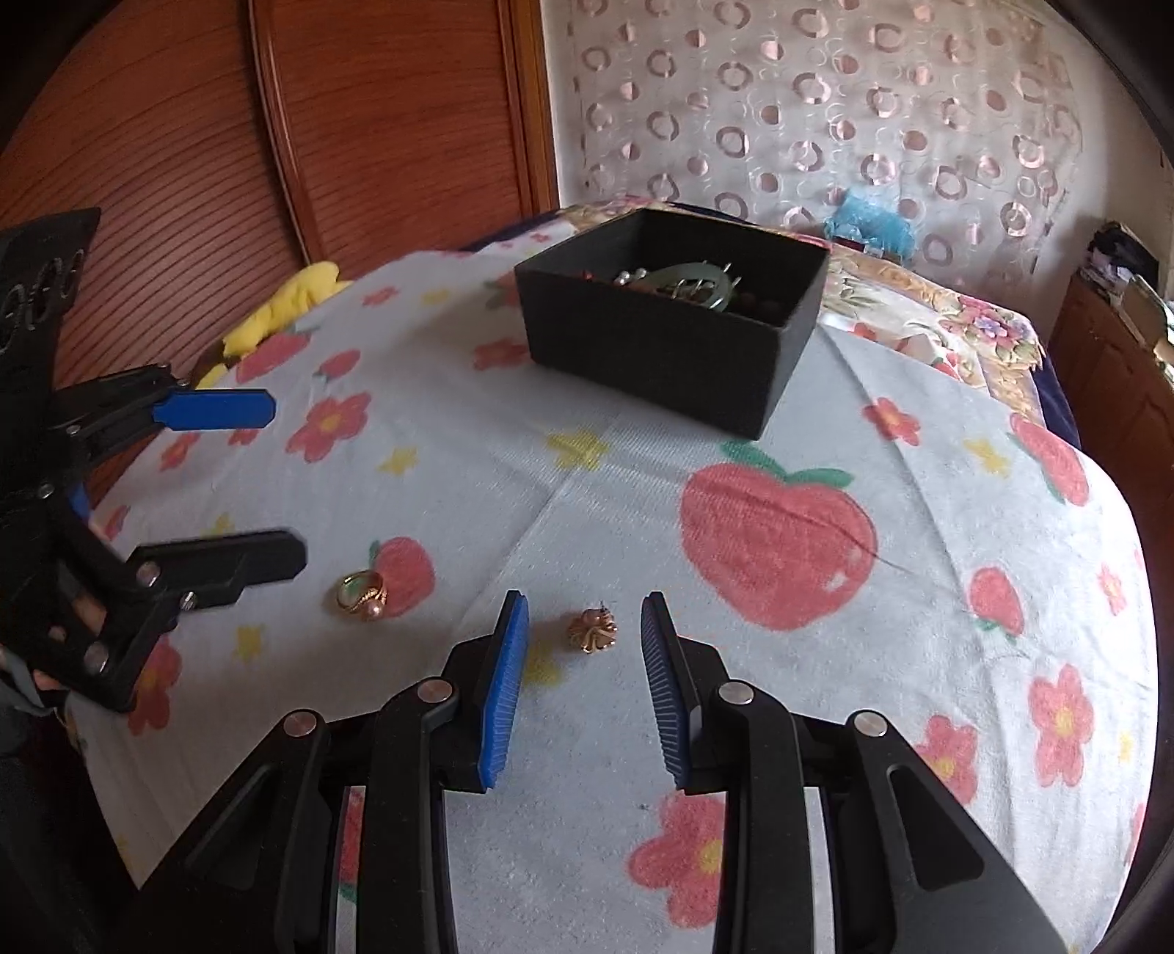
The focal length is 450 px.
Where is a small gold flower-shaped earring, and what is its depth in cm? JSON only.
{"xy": [593, 630], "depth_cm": 13.3}
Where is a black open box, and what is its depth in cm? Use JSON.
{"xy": [668, 346], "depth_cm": 17.7}
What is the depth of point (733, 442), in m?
0.19
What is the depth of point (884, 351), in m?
0.23
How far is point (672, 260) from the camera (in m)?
0.27
